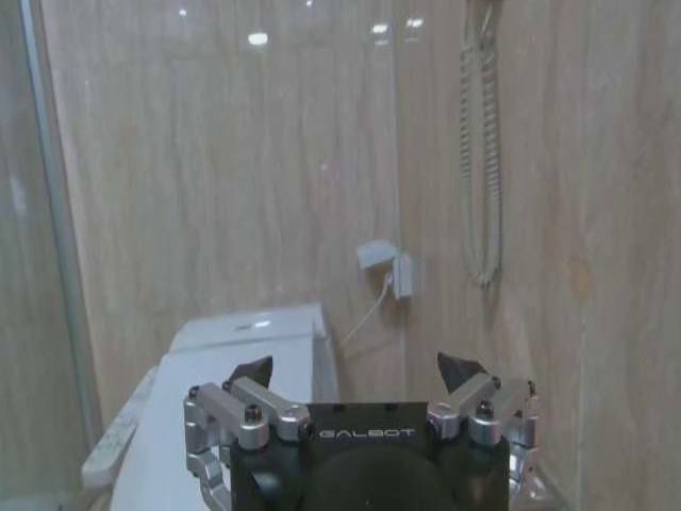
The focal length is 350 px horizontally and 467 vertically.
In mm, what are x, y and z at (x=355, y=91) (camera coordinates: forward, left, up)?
(1097, -40, 408)

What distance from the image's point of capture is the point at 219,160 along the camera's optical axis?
3.648 ft

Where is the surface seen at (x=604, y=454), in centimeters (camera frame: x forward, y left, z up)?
(31.0, -23.7, -13.0)

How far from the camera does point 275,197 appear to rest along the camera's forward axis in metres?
1.123

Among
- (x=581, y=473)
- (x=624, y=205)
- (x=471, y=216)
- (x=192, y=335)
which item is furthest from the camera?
(x=192, y=335)

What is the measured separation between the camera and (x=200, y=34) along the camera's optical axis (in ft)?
3.551

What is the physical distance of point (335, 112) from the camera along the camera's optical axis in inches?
43.31

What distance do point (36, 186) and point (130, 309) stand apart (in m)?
0.383

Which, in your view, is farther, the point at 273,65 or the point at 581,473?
the point at 273,65

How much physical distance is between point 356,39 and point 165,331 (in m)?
0.938

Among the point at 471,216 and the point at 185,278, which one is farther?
the point at 185,278

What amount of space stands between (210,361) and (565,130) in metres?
0.751

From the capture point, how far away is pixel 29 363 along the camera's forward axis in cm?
103.1

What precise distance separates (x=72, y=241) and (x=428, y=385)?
1146 mm

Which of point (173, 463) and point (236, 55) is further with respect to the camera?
point (236, 55)

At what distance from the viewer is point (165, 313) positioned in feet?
3.682

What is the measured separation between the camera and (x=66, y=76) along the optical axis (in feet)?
3.545

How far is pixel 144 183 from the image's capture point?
1.107 m

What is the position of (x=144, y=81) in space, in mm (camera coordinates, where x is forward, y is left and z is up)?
(1090, 633, 431)

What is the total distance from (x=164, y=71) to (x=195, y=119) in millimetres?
145

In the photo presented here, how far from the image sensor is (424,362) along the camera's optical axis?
915 millimetres

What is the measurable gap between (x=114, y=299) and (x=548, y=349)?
1213 millimetres

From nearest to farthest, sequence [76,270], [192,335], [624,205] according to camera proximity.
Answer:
[624,205]
[192,335]
[76,270]
